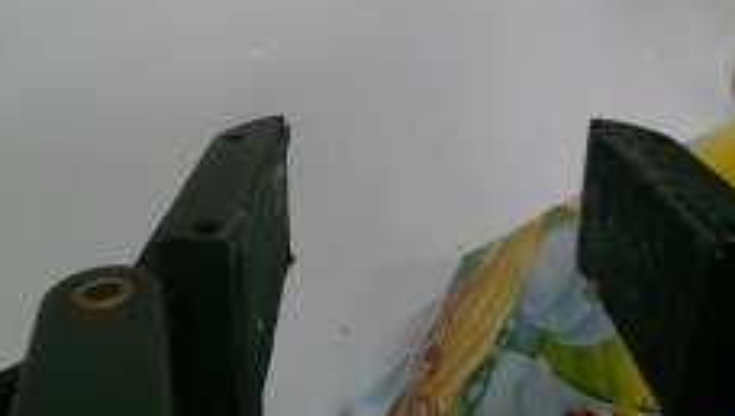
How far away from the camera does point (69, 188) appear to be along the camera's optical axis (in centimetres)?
18.3

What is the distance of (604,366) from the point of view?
0.123m

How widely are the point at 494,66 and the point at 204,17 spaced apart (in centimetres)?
11.0

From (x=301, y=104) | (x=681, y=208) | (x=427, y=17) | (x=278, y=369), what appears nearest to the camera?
(x=681, y=208)

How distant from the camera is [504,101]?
0.258m

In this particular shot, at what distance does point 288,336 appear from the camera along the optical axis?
0.622 ft

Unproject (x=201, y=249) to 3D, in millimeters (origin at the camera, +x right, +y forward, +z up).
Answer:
(-18, 75, -4)

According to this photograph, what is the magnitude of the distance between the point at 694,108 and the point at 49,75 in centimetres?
25.6

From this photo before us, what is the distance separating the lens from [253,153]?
96 mm

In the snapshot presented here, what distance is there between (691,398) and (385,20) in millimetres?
198

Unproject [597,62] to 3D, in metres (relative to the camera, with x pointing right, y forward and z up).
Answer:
(0.096, 0.289, 0.061)

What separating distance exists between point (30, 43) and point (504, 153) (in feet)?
0.510

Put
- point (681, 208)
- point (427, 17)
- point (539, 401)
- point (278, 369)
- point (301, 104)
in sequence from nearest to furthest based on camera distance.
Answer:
point (681, 208) < point (539, 401) < point (278, 369) < point (301, 104) < point (427, 17)

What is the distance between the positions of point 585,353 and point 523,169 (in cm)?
12.9

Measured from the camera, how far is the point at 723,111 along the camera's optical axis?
310mm

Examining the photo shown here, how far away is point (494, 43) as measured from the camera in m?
0.269

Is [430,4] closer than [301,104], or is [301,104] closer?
[301,104]

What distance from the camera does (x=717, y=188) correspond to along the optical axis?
0.081 m

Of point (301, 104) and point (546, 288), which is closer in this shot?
point (546, 288)

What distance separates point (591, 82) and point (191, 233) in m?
0.241

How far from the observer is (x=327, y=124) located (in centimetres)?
22.3

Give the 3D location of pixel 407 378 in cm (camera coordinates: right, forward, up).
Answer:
(1.0, 17.9, -4.3)

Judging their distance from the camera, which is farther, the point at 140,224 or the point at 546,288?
the point at 140,224
